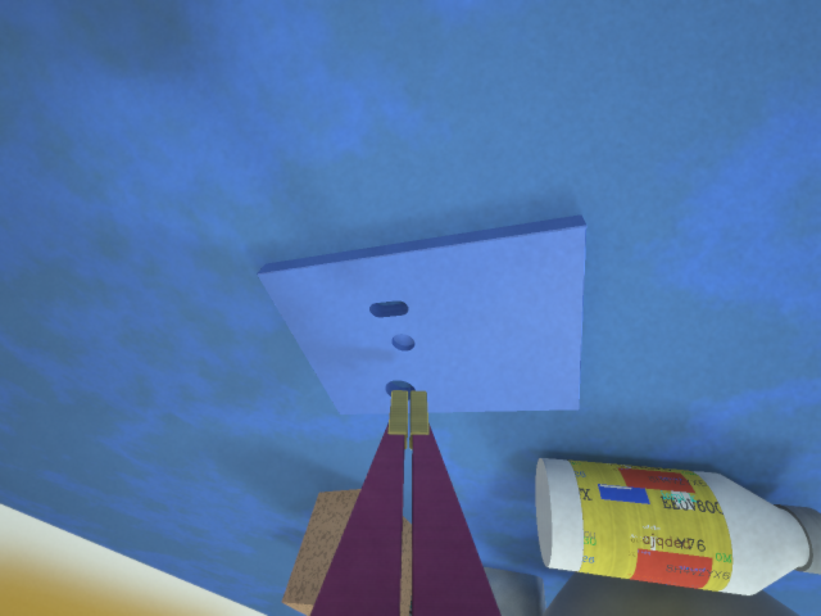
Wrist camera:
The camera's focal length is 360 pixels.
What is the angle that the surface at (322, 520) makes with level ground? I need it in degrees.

90

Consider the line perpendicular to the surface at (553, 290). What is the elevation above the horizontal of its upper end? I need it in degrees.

90

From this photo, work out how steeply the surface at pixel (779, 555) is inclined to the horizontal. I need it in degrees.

52

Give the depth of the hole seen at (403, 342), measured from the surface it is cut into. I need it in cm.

0.4

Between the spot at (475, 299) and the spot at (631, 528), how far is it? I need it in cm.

14.3

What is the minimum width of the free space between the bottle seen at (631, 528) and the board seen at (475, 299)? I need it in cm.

4.3

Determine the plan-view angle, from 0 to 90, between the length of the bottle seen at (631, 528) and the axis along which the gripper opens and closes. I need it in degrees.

7

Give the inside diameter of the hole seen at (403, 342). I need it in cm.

1.1

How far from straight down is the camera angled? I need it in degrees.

40

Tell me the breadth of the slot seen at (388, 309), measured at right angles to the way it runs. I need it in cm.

0.8

